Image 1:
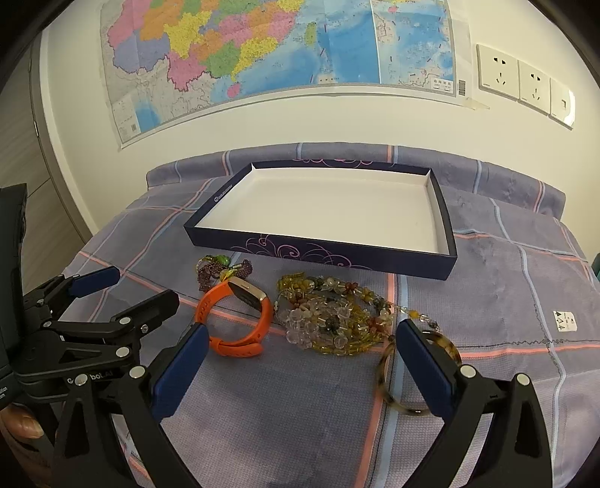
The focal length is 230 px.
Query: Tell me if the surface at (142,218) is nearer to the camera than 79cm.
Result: Yep
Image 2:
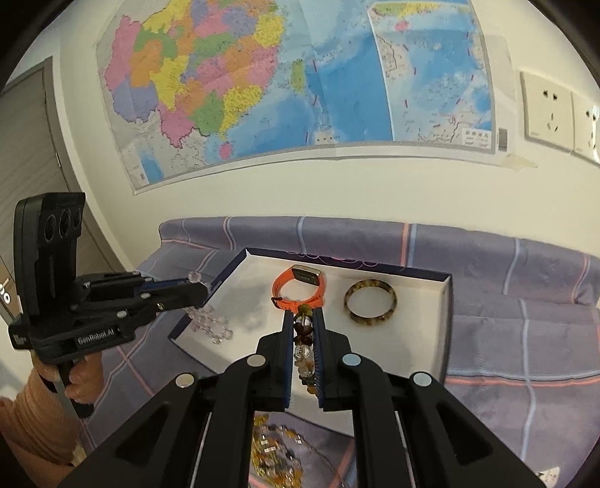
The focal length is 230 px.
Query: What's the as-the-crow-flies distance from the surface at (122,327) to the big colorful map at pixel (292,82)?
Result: Around 32.0cm
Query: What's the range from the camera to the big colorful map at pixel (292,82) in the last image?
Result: Around 23.7cm
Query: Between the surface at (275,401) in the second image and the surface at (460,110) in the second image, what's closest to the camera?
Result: The surface at (275,401) in the second image
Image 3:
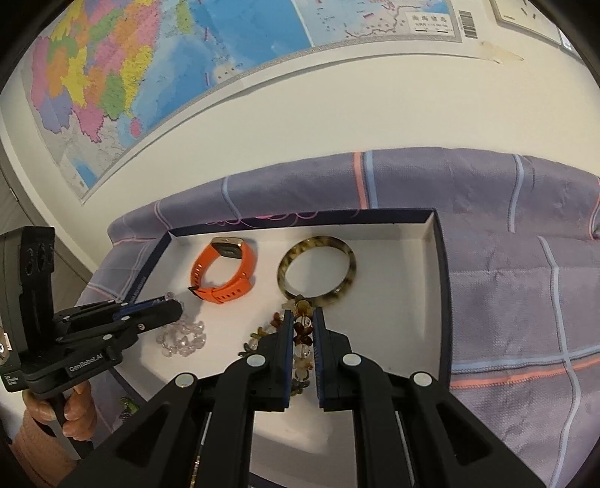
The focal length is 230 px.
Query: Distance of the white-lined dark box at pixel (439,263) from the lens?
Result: Around 12.4cm
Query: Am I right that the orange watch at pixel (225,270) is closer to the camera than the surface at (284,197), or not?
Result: Yep
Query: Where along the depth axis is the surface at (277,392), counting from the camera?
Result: Around 6.7cm
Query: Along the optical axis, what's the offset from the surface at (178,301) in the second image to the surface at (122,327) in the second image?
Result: Around -4.5cm
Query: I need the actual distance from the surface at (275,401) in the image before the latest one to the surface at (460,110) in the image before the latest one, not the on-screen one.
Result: Around 30.7cm
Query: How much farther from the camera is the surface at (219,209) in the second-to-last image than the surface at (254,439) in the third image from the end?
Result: 35.0cm
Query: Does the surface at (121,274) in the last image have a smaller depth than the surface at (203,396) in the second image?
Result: Nope
